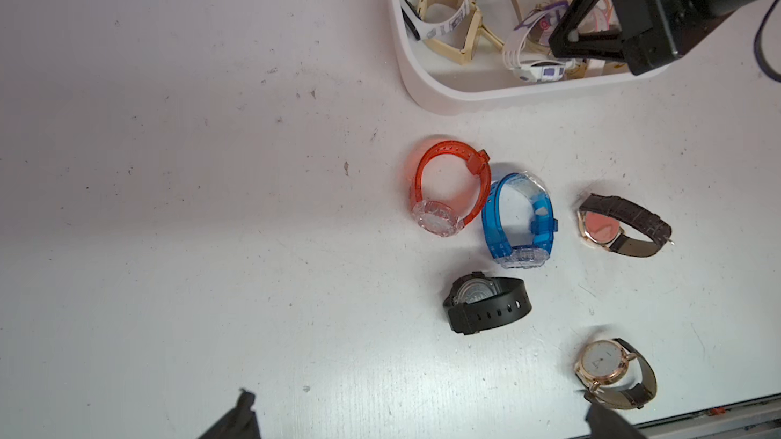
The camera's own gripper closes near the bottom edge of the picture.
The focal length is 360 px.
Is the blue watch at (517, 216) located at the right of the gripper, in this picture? yes
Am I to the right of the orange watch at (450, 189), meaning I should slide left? no
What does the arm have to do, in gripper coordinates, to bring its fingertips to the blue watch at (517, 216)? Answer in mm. 90 right, 52 down, 233 forward
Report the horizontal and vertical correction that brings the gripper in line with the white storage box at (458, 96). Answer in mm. 29 right, 49 up
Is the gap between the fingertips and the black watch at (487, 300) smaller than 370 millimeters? yes
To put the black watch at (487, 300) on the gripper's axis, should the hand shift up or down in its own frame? down
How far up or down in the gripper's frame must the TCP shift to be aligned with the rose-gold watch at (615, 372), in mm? 144 down
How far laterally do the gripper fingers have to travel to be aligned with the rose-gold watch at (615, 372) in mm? 161 right
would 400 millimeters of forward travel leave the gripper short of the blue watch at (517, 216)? no
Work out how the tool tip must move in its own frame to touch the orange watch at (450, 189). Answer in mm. 28 right, 27 down, 231 forward
